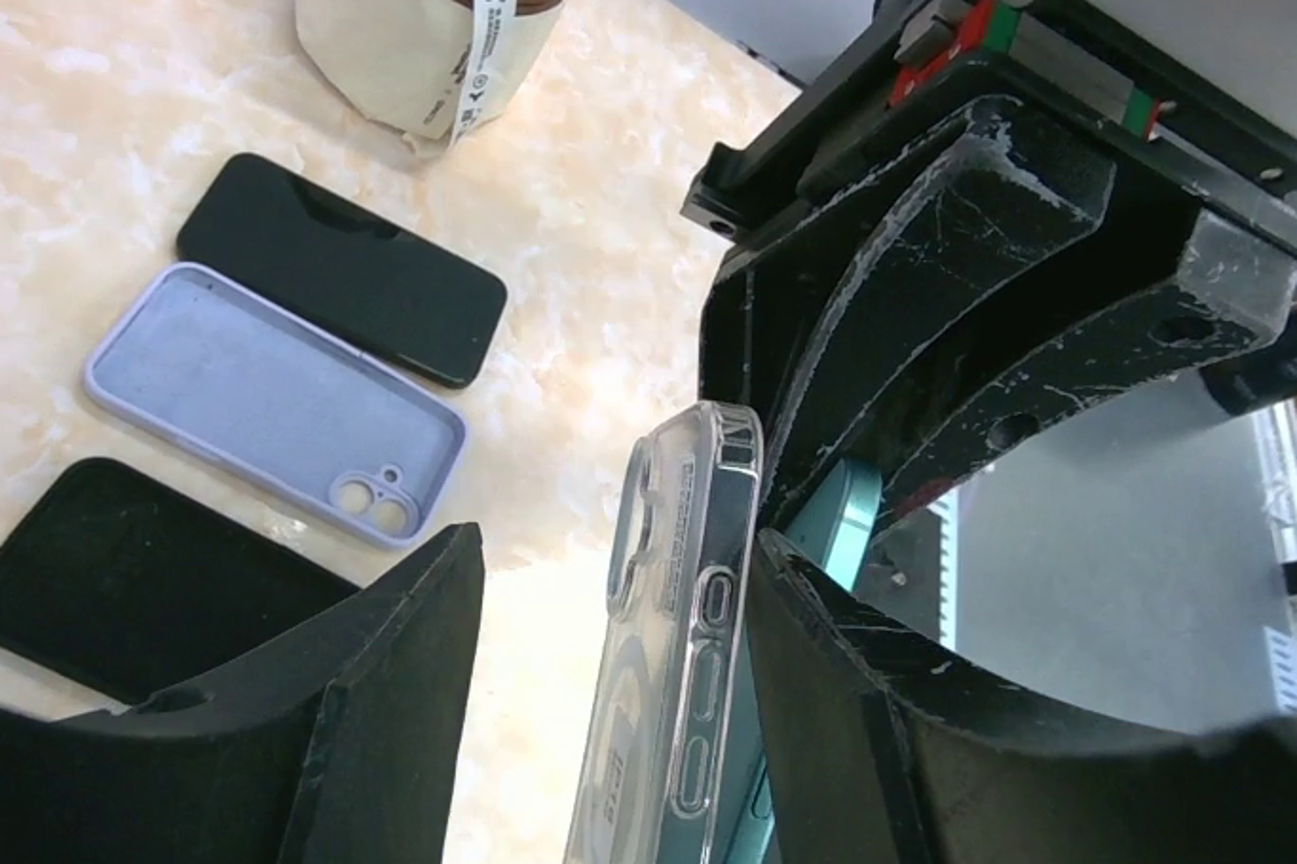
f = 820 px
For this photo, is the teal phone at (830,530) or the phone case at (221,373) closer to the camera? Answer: teal phone
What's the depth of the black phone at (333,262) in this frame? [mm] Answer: 393
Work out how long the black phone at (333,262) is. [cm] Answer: 14.7
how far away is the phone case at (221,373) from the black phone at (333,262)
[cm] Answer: 7.7
